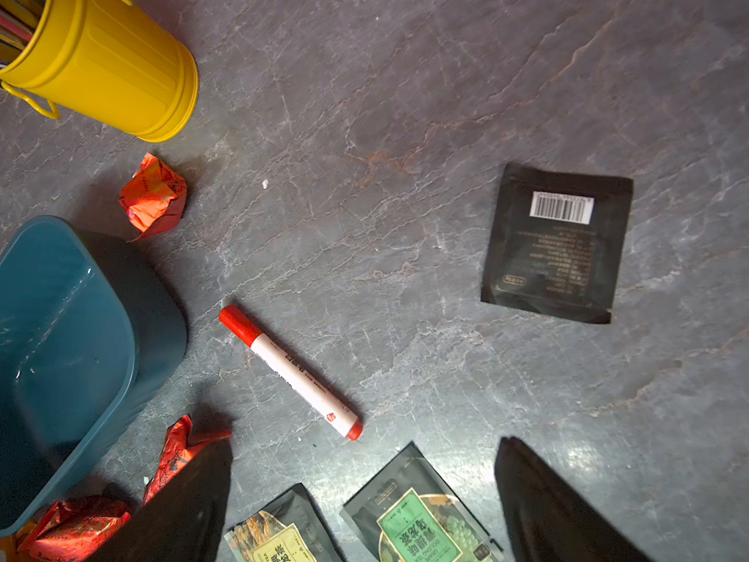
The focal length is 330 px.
> How much more must the gripper move forward for its fingers to be level with the black sachet at pixel column 556, row 242, in mm? Reply in plain English.
The black sachet at pixel column 556, row 242: 141mm.
> Would the box at pixel column 27, row 368 remain out ahead of the end effector after it moves 140mm forward? Return a boolean.
true
> What's the planar correction from the current tool axis to the black sachet at pixel column 556, row 242, in mm? Reply in plain English.
129mm to the right and 10mm up should do it.
> Give the lateral move that would center the gripper on the box at pixel column 27, row 368. Measure in mm. Reply in plain English.
Roughly 358mm to the left for the box at pixel column 27, row 368.
